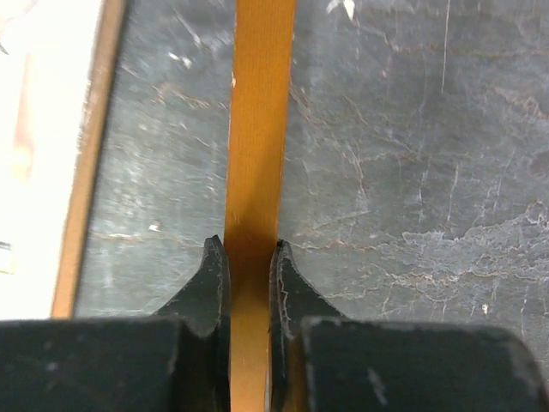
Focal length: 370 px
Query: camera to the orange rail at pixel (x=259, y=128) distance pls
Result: 5.0 in
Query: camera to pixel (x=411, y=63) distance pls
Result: 6.4 in
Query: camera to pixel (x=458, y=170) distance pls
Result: 6.9 in
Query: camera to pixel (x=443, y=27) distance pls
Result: 6.4 in
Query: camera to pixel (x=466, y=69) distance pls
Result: 6.5 in
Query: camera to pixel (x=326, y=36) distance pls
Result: 6.2 in
